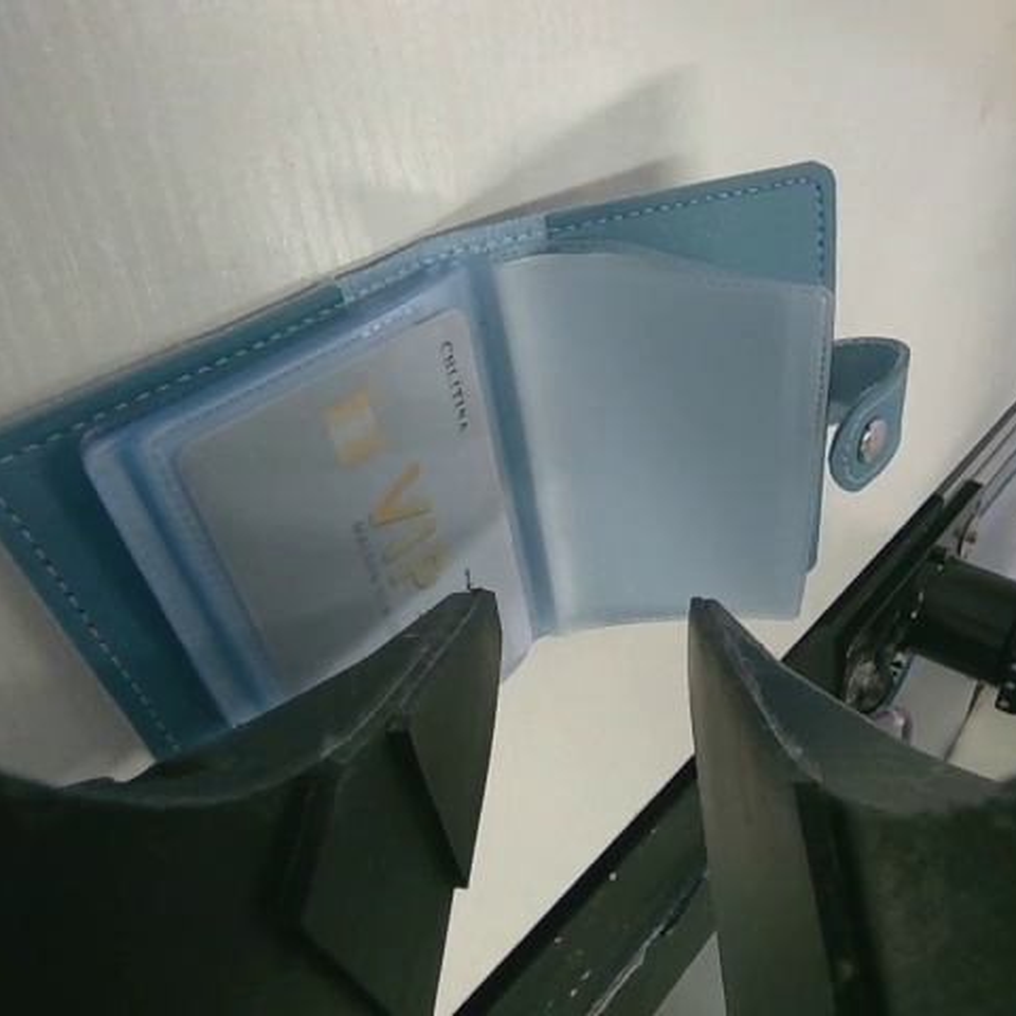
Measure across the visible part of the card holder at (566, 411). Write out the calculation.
True span ≈ 16.2 cm
Opposite edges: (17, 559), (907, 359)
Span in pixels = sqrt((907 - 17)^2 + (559 - 359)^2) = 912 px
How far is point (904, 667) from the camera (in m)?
0.52
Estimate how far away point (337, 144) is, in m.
0.13
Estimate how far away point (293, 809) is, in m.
0.06
